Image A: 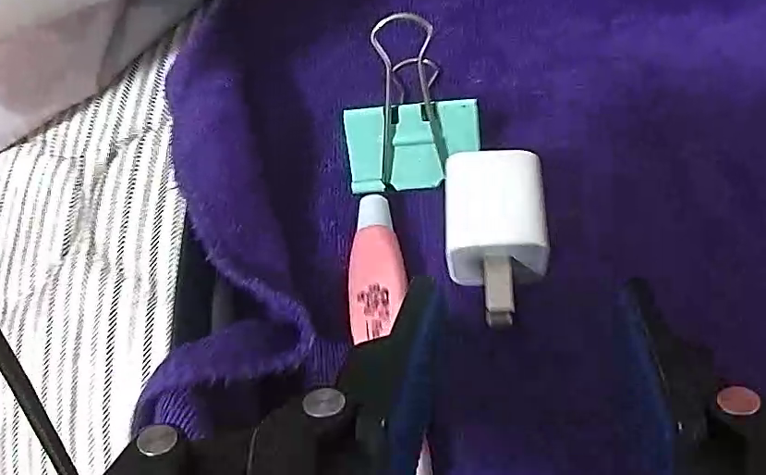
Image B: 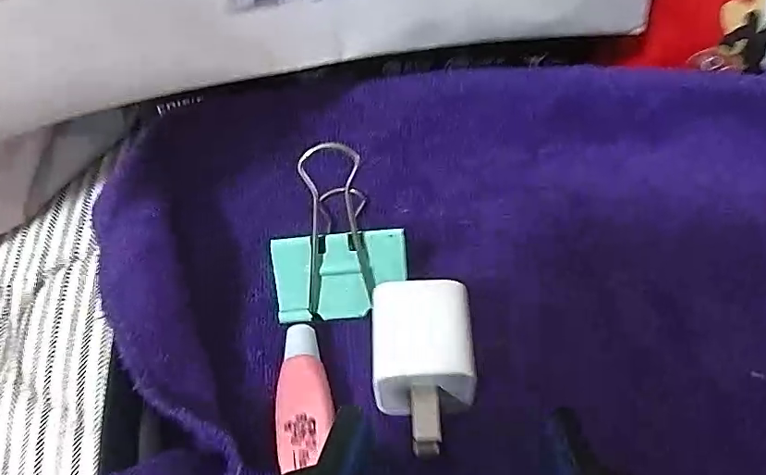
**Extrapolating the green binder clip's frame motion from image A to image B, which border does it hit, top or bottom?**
Bottom

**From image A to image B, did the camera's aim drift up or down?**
Up

